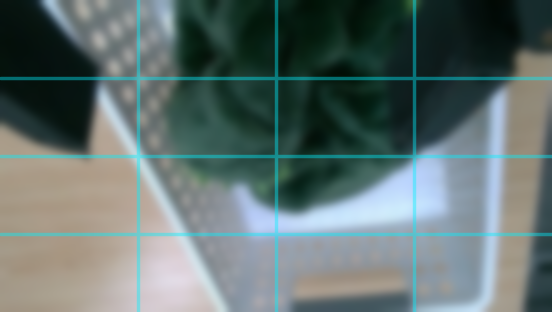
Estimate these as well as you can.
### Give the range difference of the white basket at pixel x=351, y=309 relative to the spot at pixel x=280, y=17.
10.3 centimetres behind.

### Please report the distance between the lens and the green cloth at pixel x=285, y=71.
Estimated at 16.0 centimetres.

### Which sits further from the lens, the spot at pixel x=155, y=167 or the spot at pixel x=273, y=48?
The spot at pixel x=155, y=167 sits farther back.

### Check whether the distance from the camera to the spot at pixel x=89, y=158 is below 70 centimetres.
yes

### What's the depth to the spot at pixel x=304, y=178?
That's 22.4 centimetres.

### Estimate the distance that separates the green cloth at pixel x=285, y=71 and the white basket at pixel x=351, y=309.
I'd say 17.4 centimetres.

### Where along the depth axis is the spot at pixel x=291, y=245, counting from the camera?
Its depth is about 31.0 centimetres.

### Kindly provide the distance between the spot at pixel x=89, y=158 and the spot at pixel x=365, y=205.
Around 21.2 centimetres.

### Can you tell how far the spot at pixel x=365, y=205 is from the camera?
Roughly 29.3 centimetres from the viewpoint.

